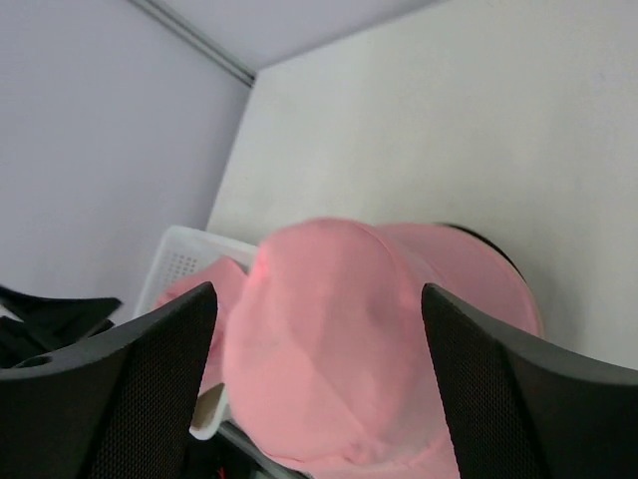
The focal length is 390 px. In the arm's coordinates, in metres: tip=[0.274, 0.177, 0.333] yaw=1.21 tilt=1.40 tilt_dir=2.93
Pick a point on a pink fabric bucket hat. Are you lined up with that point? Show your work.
Pink fabric bucket hat: pixel (329, 374)
Going straight down, the gripper lands at: (536, 370)
Error right in the picture ~ -0.057 m
Error up in the picture ~ -0.019 m
Picture right, in the arm's axes = (cos(yaw), sin(yaw)) = (cos(1.21), sin(1.21)) = (0.353, 0.936)
Picture up, in the arm's axes = (-sin(yaw), cos(yaw)) = (-0.936, 0.353)
Move = error right * picture right + error up * picture up = -0.057 * (0.353, 0.936) + (-0.019) * (-0.936, 0.353) = (-0.002, -0.060) m
Target = tip + move = (0.274, 0.177) + (-0.002, -0.060) = (0.272, 0.117) m
Distance to move = sqrt((-0.002)**2 + (-0.060)**2) = 0.060 m
Lined up (within 0.02 m)? 0.060 >= 0.02, so no
